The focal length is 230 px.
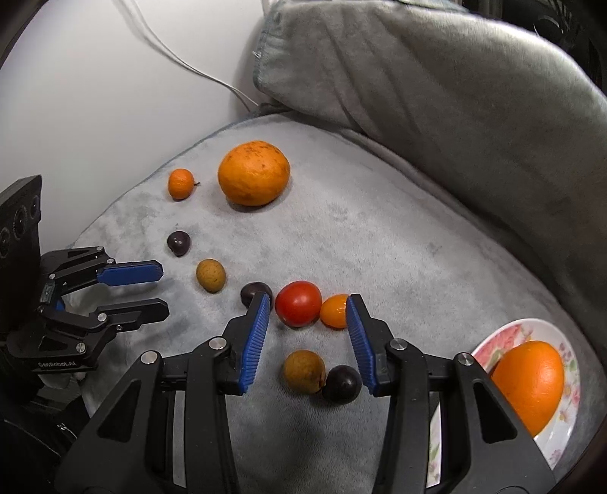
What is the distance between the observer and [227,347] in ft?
0.244

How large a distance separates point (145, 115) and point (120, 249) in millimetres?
194

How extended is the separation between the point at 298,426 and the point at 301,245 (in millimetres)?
146

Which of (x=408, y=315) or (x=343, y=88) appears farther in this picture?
(x=343, y=88)

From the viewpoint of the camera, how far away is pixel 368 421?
116mm

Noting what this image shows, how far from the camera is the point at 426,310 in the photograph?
0.158m

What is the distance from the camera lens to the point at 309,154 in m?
0.277

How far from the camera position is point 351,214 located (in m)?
0.217

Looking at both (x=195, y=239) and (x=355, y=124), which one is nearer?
(x=195, y=239)

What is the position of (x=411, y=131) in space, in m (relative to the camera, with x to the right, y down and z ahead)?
(0.111, -0.112, 0.207)

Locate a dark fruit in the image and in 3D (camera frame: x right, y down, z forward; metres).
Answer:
(342, 384), at (0.022, 0.086, 0.119)

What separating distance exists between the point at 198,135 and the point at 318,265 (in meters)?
0.306

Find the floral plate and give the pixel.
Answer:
[512,331]

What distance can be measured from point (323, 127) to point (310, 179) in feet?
0.374

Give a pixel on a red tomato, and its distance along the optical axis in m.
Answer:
(298, 303), 0.150 m

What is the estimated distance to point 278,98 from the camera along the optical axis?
12.00 inches

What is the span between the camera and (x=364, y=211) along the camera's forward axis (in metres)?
0.218

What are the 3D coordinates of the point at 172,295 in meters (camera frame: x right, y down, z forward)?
(-0.119, 0.050, 0.181)

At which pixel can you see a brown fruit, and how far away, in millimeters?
[304, 371], 125 millimeters

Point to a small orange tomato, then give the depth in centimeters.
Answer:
(334, 312), 15.1 centimeters

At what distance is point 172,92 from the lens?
0.253 metres

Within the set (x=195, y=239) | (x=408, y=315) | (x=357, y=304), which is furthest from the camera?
(x=195, y=239)
